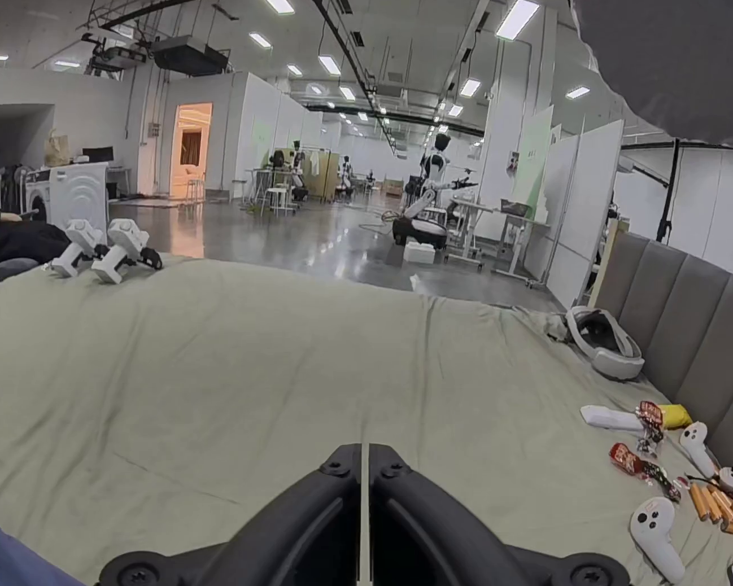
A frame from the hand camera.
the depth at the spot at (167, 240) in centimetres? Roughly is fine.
Approximately 342 cm
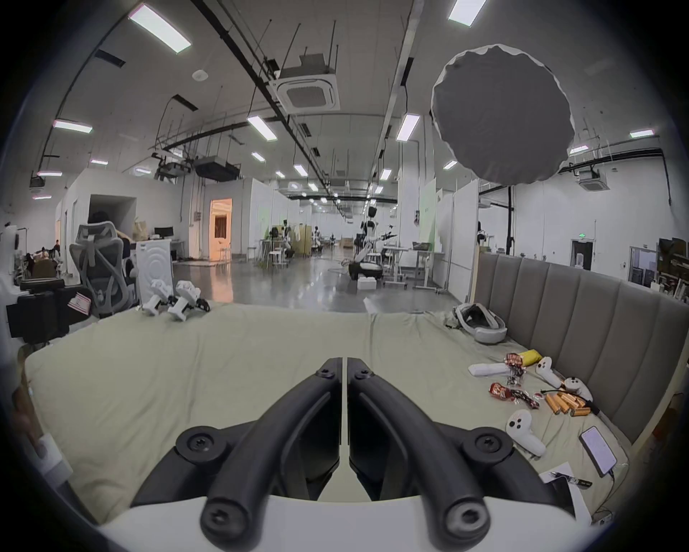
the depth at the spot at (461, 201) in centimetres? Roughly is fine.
Approximately 271 cm
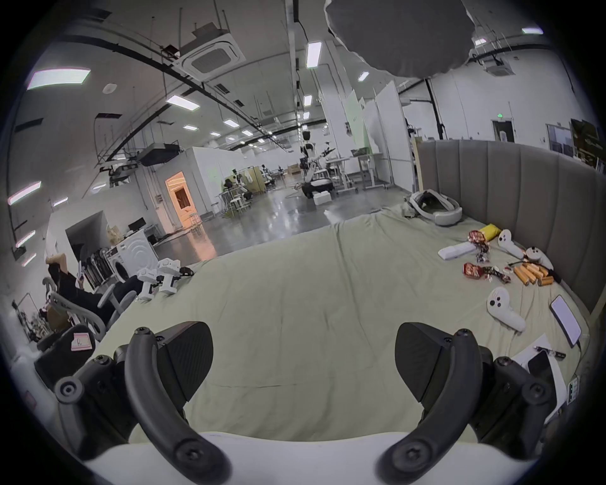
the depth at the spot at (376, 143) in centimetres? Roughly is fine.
Approximately 316 cm
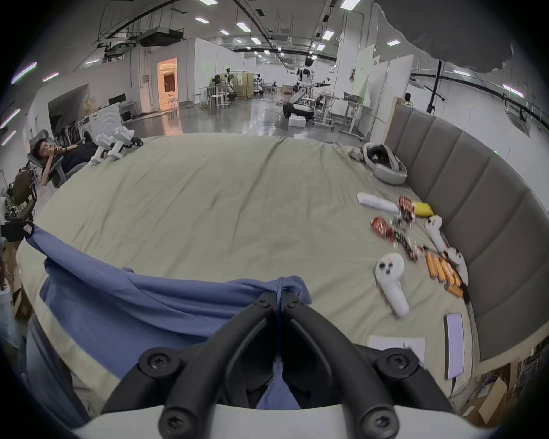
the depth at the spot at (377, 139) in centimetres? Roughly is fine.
Approximately 238 cm
